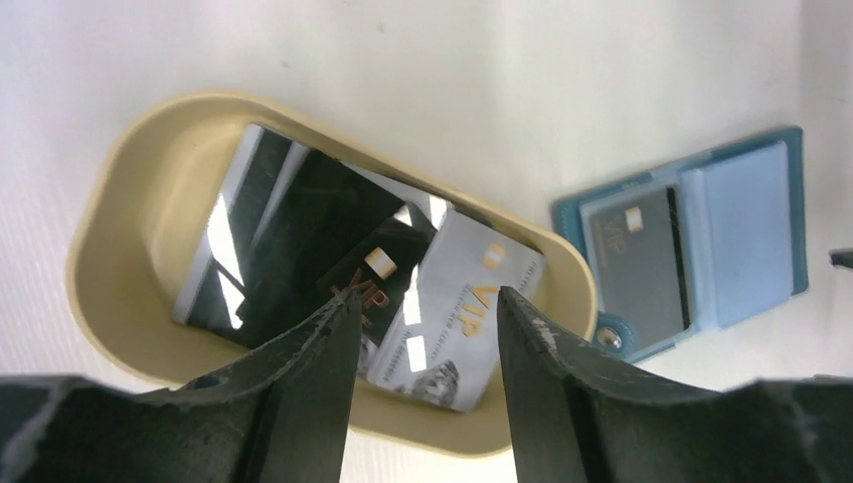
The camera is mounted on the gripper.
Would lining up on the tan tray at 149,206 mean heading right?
nope

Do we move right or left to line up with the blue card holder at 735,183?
right

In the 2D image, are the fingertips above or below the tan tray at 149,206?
below

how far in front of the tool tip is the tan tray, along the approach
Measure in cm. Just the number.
4

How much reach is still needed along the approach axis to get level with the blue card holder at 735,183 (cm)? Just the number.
9

